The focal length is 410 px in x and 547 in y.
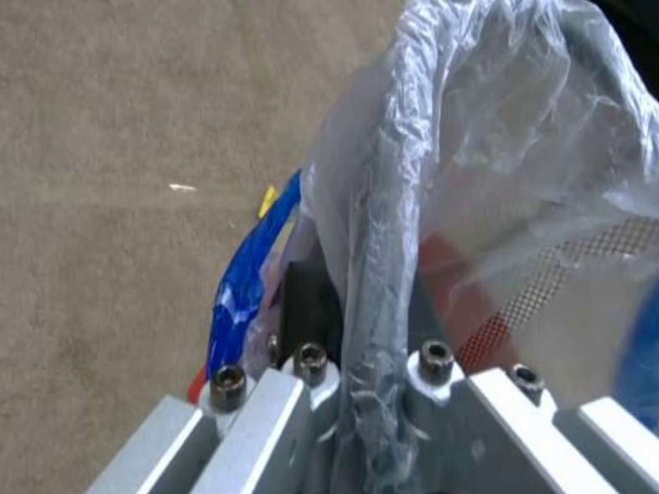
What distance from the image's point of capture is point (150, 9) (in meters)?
0.732

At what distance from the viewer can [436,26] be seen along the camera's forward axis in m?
0.122

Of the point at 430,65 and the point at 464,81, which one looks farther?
the point at 464,81

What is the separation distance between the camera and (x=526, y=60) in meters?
0.146

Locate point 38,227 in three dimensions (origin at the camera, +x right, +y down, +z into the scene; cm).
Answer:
(-35.2, -1.8, 47.6)

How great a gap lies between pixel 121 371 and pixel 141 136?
0.281 metres

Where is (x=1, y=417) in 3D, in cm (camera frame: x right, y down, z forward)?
(-32.4, 12.6, 38.1)

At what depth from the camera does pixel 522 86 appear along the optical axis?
5.89 inches

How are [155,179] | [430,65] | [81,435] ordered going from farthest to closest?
[155,179] > [81,435] > [430,65]

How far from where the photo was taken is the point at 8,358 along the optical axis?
0.404m

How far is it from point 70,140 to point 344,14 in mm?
744

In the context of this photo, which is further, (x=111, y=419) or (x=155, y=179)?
(x=155, y=179)

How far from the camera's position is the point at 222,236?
0.595 m

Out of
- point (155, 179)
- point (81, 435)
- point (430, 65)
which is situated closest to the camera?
point (430, 65)

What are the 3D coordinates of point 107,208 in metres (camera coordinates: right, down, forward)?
(-0.295, -0.039, 0.529)

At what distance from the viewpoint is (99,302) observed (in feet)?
1.547

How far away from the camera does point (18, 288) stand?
43.7 cm

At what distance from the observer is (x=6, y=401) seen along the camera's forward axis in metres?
0.388

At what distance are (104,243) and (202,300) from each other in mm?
134

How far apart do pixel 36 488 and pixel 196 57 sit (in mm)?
568

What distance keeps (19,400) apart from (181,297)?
7.51 inches

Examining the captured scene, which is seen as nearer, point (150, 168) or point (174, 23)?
point (150, 168)
